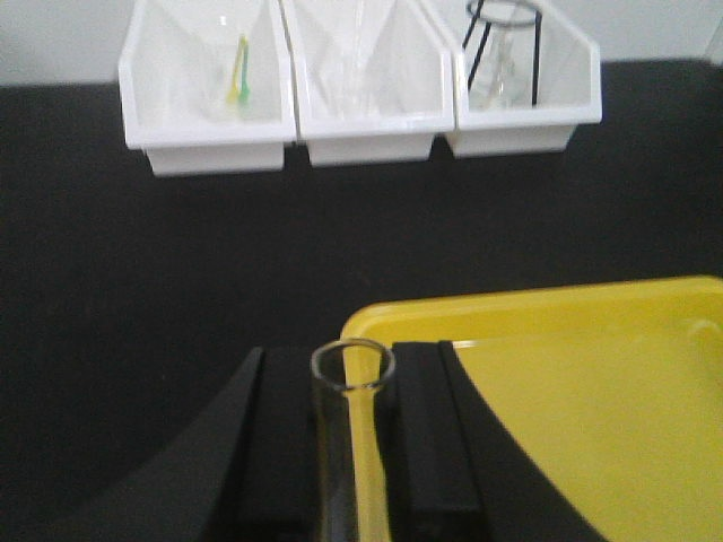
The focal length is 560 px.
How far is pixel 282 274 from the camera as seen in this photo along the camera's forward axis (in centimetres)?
47.9

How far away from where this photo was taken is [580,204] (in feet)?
1.853

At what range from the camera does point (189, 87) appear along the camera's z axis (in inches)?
25.65

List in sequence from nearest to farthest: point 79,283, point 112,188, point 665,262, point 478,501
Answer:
point 478,501, point 79,283, point 665,262, point 112,188

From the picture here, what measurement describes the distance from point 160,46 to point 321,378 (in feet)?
1.988

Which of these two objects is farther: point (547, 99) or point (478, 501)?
point (547, 99)

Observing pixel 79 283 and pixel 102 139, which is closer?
pixel 79 283

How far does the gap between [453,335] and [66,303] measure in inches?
12.13

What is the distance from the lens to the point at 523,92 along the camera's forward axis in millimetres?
663

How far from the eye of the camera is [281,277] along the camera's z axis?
47.8cm

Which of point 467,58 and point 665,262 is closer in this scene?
point 665,262

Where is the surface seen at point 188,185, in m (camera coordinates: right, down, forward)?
(-0.163, -0.063, 0.559)

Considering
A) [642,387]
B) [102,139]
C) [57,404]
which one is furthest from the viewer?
[102,139]

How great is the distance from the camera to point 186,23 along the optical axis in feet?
2.138

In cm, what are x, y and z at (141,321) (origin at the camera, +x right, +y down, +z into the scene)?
(-16.4, 5.7, 43.9)

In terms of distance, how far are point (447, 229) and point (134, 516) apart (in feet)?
1.582

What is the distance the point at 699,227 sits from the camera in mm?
549

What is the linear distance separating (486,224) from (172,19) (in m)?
0.428

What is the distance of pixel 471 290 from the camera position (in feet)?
1.556

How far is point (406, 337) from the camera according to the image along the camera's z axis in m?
0.422

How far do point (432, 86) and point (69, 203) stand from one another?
374mm

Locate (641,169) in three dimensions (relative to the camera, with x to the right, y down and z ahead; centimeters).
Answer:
(31.8, -8.6, 61.5)

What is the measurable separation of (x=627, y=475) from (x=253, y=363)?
35.4cm
